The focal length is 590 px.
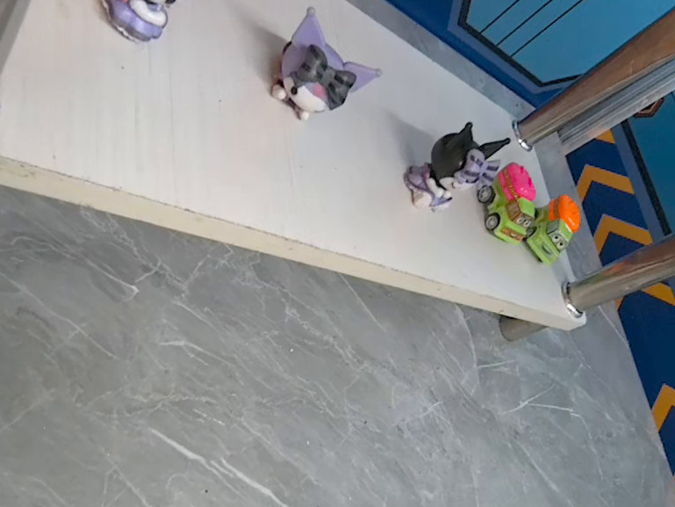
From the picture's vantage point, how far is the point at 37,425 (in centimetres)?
23.8

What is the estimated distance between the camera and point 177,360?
0.29m

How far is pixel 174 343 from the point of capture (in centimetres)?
29.8

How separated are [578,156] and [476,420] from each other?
0.62m

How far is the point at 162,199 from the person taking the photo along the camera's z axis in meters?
0.25

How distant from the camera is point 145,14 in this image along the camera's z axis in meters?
0.26

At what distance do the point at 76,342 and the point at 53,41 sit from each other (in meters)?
0.12

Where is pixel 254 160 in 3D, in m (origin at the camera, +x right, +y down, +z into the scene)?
(-0.042, -0.042, 0.297)

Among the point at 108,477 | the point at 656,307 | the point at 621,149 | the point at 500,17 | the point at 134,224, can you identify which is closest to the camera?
the point at 108,477

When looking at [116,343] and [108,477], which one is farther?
[116,343]

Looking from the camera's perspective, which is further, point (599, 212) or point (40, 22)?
point (599, 212)

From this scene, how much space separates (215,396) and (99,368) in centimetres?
6.1

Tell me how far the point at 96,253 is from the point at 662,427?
773 millimetres

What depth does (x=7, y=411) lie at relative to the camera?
232mm

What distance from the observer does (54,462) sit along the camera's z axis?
0.24 meters

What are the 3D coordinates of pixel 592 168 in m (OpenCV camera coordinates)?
(0.391, -0.118, 0.925)

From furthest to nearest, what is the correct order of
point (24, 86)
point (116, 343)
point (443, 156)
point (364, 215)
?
point (443, 156), point (364, 215), point (116, 343), point (24, 86)

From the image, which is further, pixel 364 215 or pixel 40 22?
pixel 364 215

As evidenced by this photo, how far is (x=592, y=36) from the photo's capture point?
0.82 meters

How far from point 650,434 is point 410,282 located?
1.644 feet

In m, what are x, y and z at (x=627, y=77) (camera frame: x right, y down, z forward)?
(0.243, -0.135, 0.513)

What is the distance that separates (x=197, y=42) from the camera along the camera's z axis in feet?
1.00

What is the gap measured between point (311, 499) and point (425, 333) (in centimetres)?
17.4
